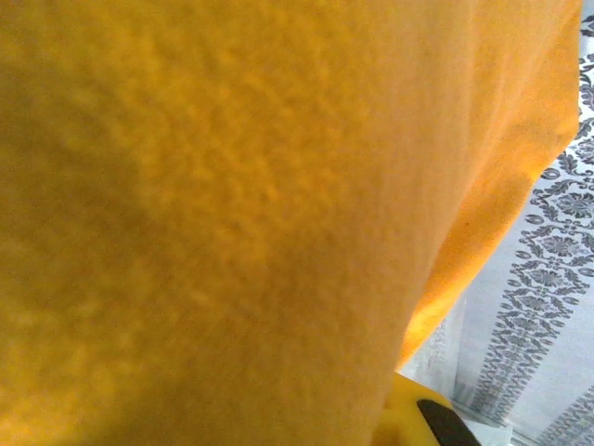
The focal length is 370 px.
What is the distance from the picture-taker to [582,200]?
299 mm

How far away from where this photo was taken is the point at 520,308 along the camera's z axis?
460 mm

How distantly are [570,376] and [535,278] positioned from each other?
23.6cm

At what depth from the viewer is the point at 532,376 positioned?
58.0 cm

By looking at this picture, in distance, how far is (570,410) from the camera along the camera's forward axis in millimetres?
593

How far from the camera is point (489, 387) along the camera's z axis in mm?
710

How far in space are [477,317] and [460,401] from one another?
1.514ft

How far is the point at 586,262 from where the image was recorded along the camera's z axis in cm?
34.5

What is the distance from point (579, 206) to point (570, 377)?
1.161 feet

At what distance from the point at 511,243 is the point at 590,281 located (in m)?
0.08

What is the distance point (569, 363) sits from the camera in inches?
19.47

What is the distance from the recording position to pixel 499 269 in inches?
16.62

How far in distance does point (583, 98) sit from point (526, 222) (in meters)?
0.14

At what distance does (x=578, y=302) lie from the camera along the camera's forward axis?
0.39 metres

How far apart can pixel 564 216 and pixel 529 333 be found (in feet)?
0.79

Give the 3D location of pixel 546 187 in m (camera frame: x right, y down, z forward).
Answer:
(0.217, -0.033, 0.307)

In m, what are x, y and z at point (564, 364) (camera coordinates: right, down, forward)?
(0.381, 0.193, 0.502)

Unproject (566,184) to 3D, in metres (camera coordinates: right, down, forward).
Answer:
(0.225, -0.034, 0.295)
